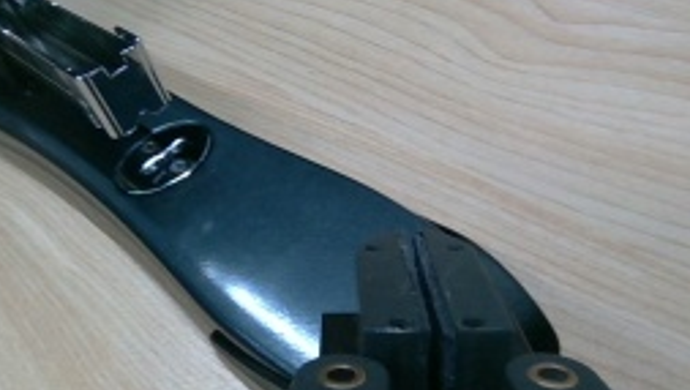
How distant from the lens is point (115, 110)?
14.7cm

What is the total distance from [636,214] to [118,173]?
0.428ft

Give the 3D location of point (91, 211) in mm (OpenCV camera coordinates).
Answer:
(-75, 5, 176)

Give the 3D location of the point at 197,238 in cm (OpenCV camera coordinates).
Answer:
(-3.4, 1.0, 14.0)

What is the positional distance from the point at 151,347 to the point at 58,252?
49 millimetres

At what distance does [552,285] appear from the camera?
0.130 meters

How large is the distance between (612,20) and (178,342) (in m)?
0.162

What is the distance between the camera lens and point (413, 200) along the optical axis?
0.508ft

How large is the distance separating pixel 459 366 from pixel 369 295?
0.016m

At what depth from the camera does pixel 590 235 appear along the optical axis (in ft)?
0.447

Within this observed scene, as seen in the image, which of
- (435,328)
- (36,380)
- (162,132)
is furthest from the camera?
(162,132)

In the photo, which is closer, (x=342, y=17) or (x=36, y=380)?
(x=36, y=380)

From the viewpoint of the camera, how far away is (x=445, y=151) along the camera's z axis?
0.165m

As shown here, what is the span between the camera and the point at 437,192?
15.5 cm

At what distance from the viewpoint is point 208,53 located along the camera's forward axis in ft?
0.739

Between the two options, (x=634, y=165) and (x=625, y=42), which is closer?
(x=634, y=165)

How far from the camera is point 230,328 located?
123 mm

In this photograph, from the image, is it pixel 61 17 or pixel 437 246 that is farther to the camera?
pixel 61 17

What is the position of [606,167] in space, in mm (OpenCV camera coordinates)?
(66, -7, 149)

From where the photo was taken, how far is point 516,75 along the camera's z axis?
0.594ft

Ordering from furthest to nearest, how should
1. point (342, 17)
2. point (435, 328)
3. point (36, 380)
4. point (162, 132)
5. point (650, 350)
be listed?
point (342, 17) → point (162, 132) → point (36, 380) → point (650, 350) → point (435, 328)

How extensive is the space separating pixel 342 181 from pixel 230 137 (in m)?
0.037

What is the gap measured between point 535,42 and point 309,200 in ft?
0.323
